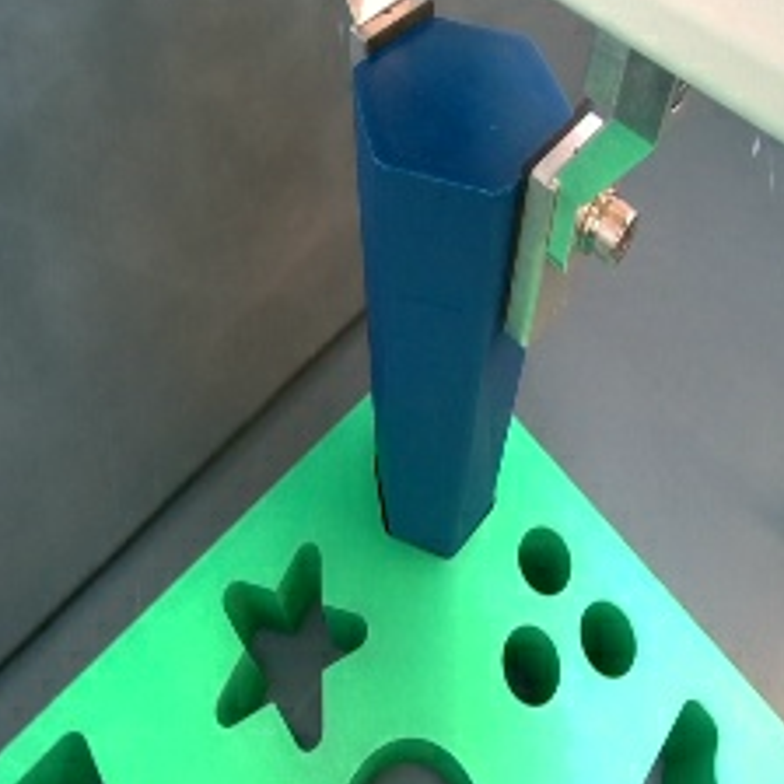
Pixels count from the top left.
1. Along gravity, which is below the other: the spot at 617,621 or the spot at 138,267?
the spot at 617,621
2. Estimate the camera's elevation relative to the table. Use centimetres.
26.2 cm
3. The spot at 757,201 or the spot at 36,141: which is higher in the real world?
the spot at 36,141
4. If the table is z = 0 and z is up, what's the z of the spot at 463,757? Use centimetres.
5.1 cm
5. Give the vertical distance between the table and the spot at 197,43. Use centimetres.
11.5 cm
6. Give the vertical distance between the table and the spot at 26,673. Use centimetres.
0.0 cm
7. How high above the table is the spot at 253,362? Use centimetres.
2.0 cm
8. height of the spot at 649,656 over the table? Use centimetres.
5.1 cm
